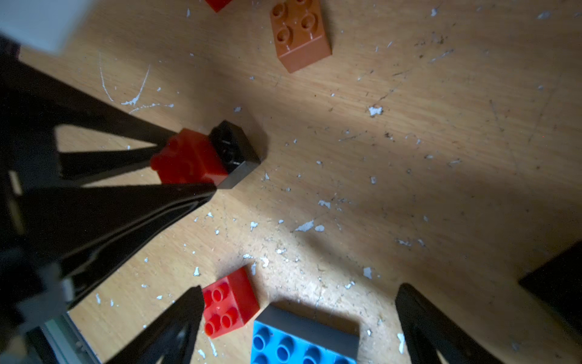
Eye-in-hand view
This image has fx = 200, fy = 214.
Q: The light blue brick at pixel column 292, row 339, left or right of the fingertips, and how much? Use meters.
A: 0.002 to the left
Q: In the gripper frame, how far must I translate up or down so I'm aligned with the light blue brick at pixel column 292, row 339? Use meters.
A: 0.043 down
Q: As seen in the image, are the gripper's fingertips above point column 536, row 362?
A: yes
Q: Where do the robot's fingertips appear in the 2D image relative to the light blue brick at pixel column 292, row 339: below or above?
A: above
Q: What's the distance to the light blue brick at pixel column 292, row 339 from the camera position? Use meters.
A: 0.119
